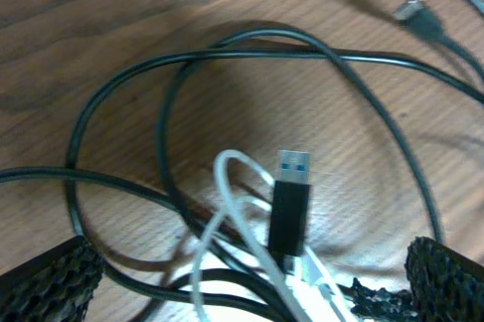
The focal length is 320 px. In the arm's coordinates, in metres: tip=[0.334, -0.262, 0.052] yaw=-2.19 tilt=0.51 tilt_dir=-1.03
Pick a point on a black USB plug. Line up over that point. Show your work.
Black USB plug: pixel (289, 207)
Where the gripper would land: (227, 219)
Error right in the picture: about 0.020 m
Error up in the picture: about 0.010 m
Picture right, in the arm's axes = (cos(yaw), sin(yaw)) = (cos(-2.19), sin(-2.19)) = (-0.580, -0.814)
Picture up, in the arm's axes = (-sin(yaw), cos(yaw)) = (0.814, -0.580)
Move = error right * picture right + error up * picture up = 0.020 * (-0.580, -0.814) + 0.010 * (0.814, -0.580) = (-0.003, -0.022) m
Goal = tip + move = (0.334, -0.262) + (-0.003, -0.022) = (0.331, -0.284) m
Length of the move = sqrt((-0.003)^2 + (-0.022)^2) = 0.022 m
Lined up before the move (within 0.02 m)? 0.022 >= 0.02, so no
